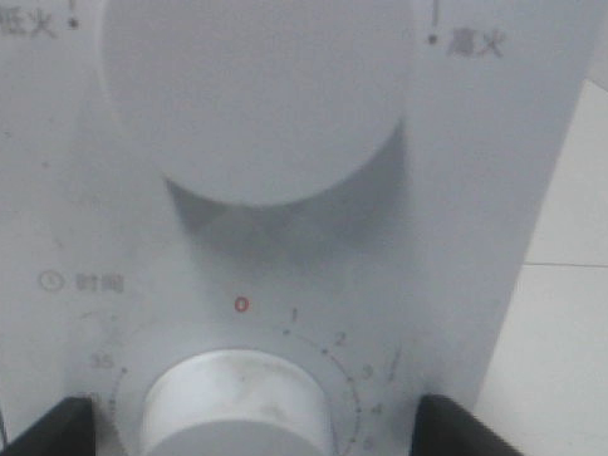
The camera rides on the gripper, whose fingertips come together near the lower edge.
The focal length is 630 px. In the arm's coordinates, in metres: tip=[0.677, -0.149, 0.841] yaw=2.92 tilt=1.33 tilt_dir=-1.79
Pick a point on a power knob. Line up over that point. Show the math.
Power knob: pixel (253, 99)
Spot straight below the gripper: (254, 439)
Offset right in the image ≈ -0.001 m
Offset up in the image ≈ -0.003 m
Image right, in the arm's axes = (cos(yaw), sin(yaw)) = (cos(2.92), sin(2.92)) = (-0.976, 0.220)
Image up, in the arm's axes = (-sin(yaw), cos(yaw)) = (-0.220, -0.976)
Move = offset right × image right + offset up × image up = -0.001 × (-0.976, 0.220) + (-0.003) × (-0.220, -0.976) = (0.002, 0.003) m
Target = tip + move = (0.677, -0.149) + (0.002, 0.003) = (0.679, -0.146) m
Distance to move = √(0.002² + 0.003²) = 0.004 m
Already lined up (within 0.02 m)? 0.004 < 0.02, so yes
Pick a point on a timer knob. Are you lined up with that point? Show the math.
Timer knob: pixel (236, 432)
Spot straight below the gripper: (254, 439)
Offset right in the image ≈ -0.003 m
Offset up in the image ≈ -0.010 m
Image right, in the arm's axes = (cos(yaw), sin(yaw)) = (cos(2.92), sin(2.92)) = (-0.976, 0.220)
Image up, in the arm's axes = (-sin(yaw), cos(yaw)) = (-0.220, -0.976)
Move = offset right × image right + offset up × image up = -0.003 × (-0.976, 0.220) + (-0.010) × (-0.220, -0.976) = (0.005, 0.009) m
Target = tip + move = (0.677, -0.149) + (0.005, 0.009) = (0.682, -0.140) m
Distance to move = √(0.005² + 0.009²) = 0.010 m
Lined up (within 0.02 m)? 0.010 < 0.02, so yes
